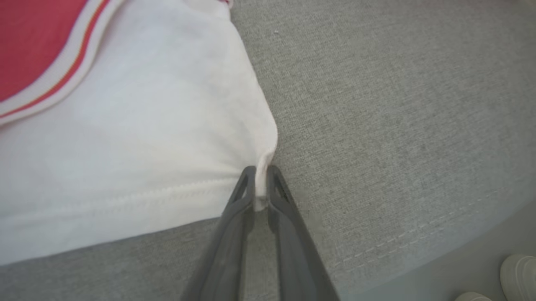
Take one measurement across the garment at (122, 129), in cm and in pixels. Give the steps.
Physical size ~ 10.1 cm
Edge pixels: (102, 36), (146, 233)
Apparent size = sqrt((146 - 102)**2 + (233 - 36)**2) = 202 px
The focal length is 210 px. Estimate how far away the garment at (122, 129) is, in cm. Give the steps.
Distance = focal length * physical size / apparent size = 210 * 10.1 / 202 = 10.5 cm
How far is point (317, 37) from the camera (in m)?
0.116
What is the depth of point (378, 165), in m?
0.105
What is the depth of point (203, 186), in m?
0.100
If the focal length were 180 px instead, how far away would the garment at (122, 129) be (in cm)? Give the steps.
Distance = focal length * physical size / apparent size = 180 * 10.1 / 202 = 9.0 cm
